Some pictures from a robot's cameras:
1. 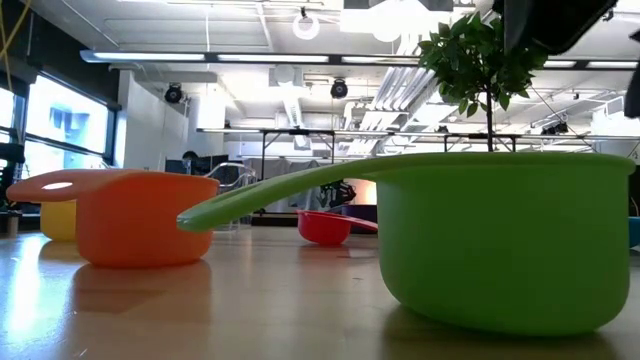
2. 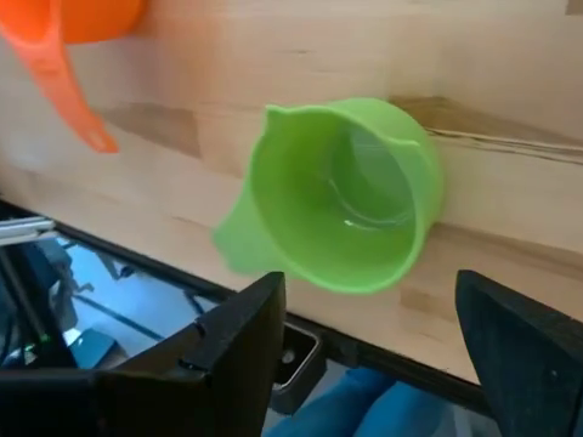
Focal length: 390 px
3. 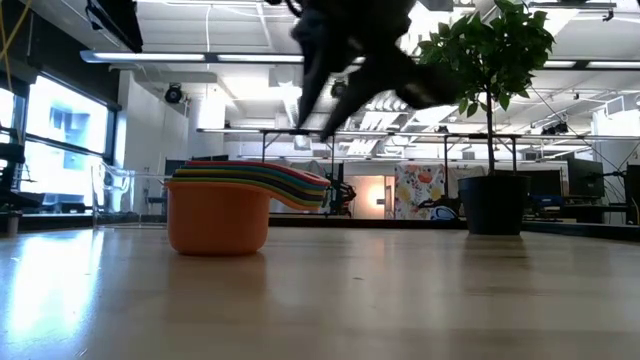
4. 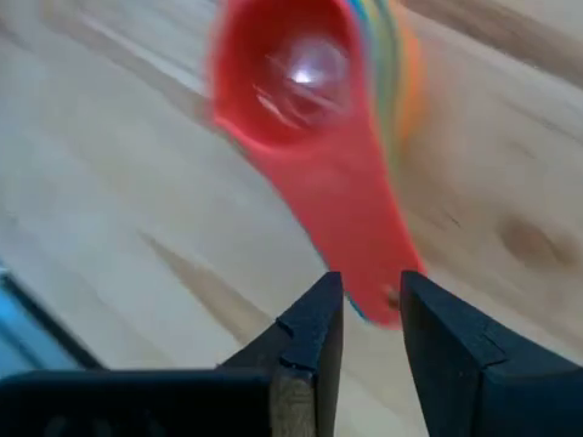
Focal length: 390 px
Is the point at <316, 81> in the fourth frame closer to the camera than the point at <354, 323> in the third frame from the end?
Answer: yep
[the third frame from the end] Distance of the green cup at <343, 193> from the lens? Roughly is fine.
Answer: about 0.20 m
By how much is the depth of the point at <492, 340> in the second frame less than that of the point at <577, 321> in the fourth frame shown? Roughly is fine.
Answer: 0.08 m
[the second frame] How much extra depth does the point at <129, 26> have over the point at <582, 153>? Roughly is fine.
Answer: about 0.11 m
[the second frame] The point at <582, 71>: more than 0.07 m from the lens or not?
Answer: yep
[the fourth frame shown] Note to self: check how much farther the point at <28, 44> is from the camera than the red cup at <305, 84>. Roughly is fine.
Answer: about 0.17 m
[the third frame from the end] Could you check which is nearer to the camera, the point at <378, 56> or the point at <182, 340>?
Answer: the point at <182, 340>
